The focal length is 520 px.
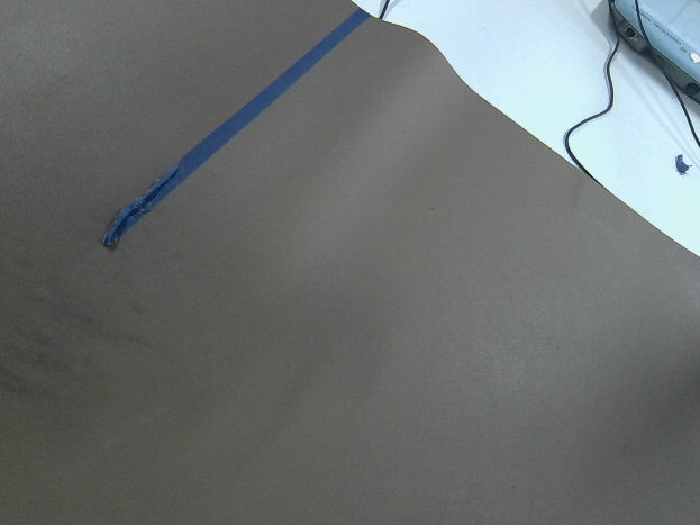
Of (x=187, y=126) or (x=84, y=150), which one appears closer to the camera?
(x=84, y=150)

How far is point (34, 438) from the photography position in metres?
0.20

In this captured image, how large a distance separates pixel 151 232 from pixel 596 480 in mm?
264

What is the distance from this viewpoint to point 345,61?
0.35m

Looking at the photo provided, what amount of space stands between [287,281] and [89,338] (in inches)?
3.71

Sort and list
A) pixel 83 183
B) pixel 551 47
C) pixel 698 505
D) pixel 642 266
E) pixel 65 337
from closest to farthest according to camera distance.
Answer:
pixel 65 337
pixel 83 183
pixel 698 505
pixel 642 266
pixel 551 47

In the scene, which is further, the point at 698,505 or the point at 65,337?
the point at 698,505

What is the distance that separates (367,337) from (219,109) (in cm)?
15.6

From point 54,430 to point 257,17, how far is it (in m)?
0.27

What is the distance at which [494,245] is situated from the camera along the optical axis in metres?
0.33

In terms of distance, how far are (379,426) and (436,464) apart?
1.31 inches

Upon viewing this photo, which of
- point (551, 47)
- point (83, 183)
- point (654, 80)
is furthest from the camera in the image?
point (654, 80)

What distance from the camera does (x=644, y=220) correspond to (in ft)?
1.26

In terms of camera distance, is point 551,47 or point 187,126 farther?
point 551,47

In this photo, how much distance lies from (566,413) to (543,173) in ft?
0.55

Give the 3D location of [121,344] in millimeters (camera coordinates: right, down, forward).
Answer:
(-100, 36, 229)

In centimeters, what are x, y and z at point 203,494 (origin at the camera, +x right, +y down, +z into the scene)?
(-6.0, 9.5, 21.4)

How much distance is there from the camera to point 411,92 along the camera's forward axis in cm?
36.1

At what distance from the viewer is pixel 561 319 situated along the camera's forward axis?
31.7 centimetres

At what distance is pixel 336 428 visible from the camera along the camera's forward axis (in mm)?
244

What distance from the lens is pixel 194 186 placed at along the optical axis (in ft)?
0.90

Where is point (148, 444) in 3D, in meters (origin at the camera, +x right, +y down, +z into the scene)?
(-0.083, 0.075, 0.215)

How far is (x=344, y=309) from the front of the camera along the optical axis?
10.72 inches
